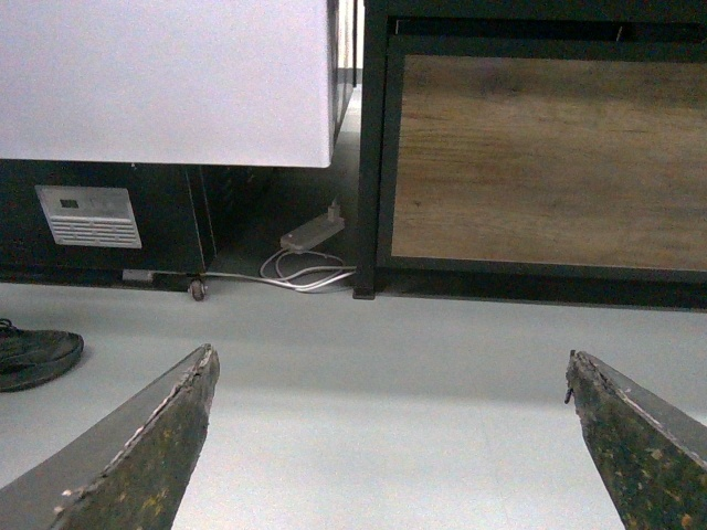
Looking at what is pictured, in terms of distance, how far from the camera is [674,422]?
7.4cm

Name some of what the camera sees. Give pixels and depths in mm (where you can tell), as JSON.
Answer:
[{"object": "white power strip", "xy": [312, 234]}, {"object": "white vented panel", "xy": [90, 215]}, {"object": "little caster wheel", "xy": [197, 289], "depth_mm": 992}, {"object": "pale grey floor", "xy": [387, 420]}, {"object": "black shoe", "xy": [33, 356]}]

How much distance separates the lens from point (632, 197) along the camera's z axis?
87.1 centimetres

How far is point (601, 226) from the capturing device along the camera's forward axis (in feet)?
2.98

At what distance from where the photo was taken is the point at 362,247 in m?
0.95

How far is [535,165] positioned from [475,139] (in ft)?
0.42

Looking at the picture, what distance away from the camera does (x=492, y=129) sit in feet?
2.67

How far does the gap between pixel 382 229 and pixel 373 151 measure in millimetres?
165

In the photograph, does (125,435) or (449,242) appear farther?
(449,242)

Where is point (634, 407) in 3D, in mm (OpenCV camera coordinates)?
(50, 25, 78)

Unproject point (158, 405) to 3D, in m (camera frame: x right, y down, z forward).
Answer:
(-0.034, 0.023, 0.076)

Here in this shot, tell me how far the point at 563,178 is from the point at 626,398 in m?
0.88

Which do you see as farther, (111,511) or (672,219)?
(672,219)

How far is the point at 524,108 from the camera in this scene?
79.1 cm

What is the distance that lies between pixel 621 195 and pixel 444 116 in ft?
1.30

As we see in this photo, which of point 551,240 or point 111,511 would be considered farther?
point 551,240

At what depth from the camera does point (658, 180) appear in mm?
851

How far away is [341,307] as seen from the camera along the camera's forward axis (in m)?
1.00
